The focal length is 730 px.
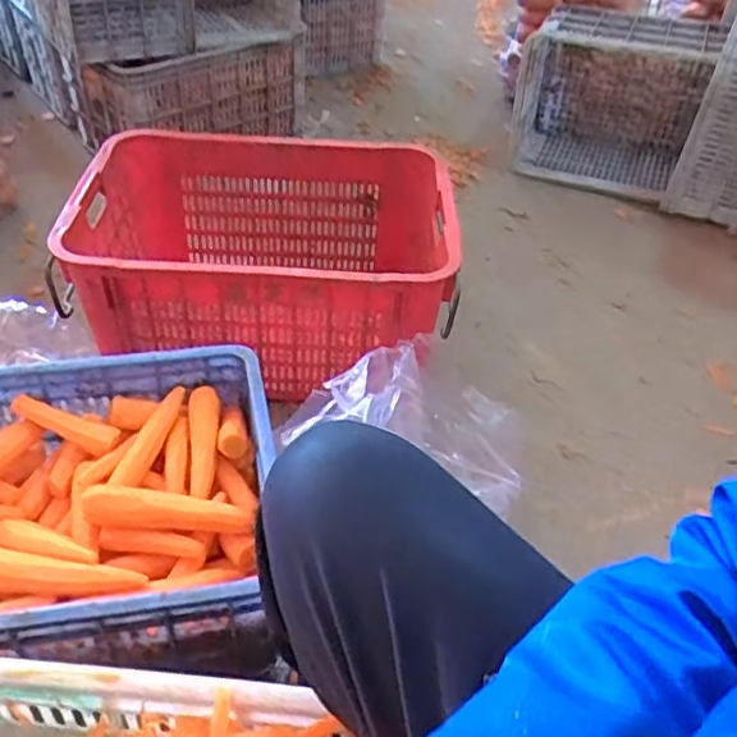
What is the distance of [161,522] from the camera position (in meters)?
0.821

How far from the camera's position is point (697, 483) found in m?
1.178

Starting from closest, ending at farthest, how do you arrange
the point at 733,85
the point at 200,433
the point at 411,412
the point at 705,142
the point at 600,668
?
1. the point at 600,668
2. the point at 200,433
3. the point at 411,412
4. the point at 733,85
5. the point at 705,142

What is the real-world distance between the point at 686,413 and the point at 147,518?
3.140ft

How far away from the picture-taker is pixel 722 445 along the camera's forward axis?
49.42 inches

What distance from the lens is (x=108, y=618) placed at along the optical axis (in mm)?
685

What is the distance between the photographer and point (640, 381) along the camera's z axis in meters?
1.351

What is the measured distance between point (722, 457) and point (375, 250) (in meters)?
0.787

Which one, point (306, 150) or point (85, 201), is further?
point (306, 150)

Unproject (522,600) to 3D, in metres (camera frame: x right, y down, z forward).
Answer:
(0.102, 0.153, 0.481)

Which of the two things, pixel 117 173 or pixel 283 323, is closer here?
pixel 283 323

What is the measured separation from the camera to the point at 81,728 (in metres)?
0.617

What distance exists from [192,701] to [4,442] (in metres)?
0.515

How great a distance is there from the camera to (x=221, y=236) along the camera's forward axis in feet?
5.096

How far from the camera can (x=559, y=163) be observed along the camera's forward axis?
7.908 ft

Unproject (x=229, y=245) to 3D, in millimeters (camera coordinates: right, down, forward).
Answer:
(-298, -265, 1565)

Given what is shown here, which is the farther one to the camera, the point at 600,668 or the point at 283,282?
the point at 283,282

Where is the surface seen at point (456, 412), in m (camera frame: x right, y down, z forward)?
(0.139, 0.070, 1.152)

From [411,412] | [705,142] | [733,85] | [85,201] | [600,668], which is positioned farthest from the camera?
[705,142]

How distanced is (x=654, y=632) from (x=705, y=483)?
0.929 meters

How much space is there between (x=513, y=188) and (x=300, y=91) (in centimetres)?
74.6

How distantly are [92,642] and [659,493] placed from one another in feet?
2.796

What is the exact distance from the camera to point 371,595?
46.8 centimetres
